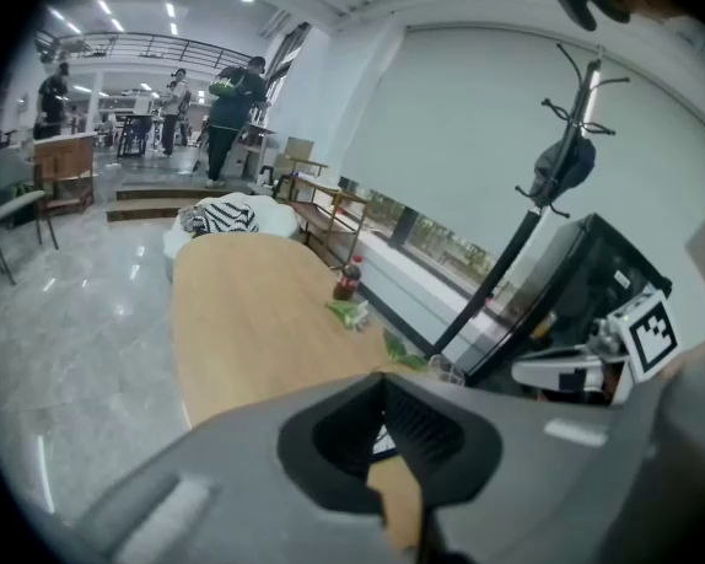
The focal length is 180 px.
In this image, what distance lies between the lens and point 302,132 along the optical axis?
171.6 cm

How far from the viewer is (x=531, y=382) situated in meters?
0.127

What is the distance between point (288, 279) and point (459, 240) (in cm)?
118.1

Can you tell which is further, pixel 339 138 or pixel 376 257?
pixel 339 138

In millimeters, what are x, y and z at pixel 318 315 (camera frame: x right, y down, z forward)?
(-87, 85, 473)

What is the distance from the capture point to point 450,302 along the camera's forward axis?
3.175ft

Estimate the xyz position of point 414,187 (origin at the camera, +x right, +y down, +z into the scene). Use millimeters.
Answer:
(425, -671, 1168)

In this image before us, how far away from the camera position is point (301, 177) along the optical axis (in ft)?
3.700

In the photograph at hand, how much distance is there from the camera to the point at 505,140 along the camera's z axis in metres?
0.690

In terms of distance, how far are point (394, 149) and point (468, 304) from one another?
1272 mm

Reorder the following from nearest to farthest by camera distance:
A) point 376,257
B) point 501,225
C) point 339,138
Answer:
point 501,225
point 376,257
point 339,138

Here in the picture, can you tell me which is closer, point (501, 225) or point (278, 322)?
point (278, 322)

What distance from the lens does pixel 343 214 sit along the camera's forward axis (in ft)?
5.920

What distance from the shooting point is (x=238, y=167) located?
2124mm

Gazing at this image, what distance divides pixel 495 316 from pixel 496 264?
66.6 cm

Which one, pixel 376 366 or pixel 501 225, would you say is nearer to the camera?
pixel 376 366

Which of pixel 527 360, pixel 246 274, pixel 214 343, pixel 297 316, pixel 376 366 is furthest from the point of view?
pixel 246 274

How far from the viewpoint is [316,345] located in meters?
0.391

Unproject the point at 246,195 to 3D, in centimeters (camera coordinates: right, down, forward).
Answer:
(-80.7, -63.4, 123.5)

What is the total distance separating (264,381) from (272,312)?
170 millimetres

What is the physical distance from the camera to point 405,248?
1412mm

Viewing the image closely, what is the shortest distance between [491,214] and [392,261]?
2.240 feet

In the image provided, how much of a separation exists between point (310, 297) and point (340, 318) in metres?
0.107
